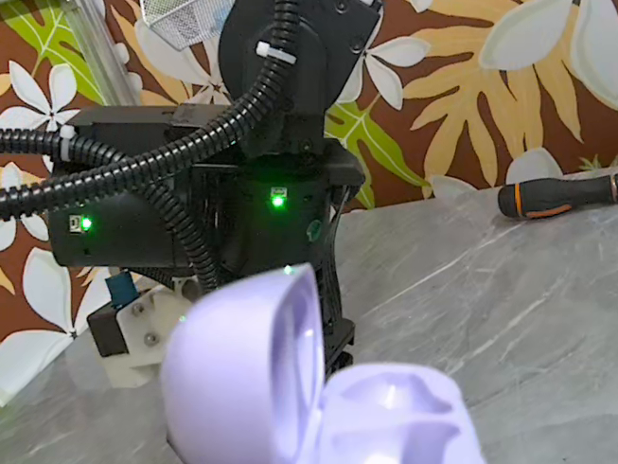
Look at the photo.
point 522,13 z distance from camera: 26 inches
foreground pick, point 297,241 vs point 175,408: point 175,408
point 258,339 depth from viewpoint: 3 inches
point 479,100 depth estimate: 29 inches
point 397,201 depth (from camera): 34 inches
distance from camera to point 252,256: 12 inches
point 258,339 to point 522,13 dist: 27 inches
